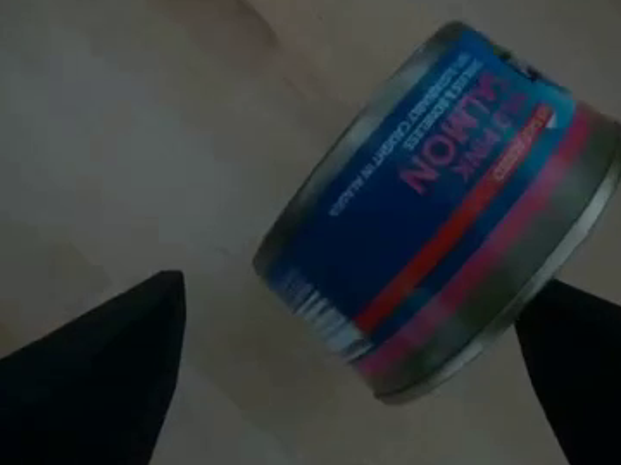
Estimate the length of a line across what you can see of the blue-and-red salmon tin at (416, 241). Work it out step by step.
Physical size ≈ 5.7 cm
Edges: (330, 347), (550, 80)
Size in pixels = √((550 − 330)² + (347 − 80)²) = 346 px
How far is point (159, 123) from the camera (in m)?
0.177
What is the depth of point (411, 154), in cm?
8.4
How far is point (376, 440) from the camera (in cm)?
16.9
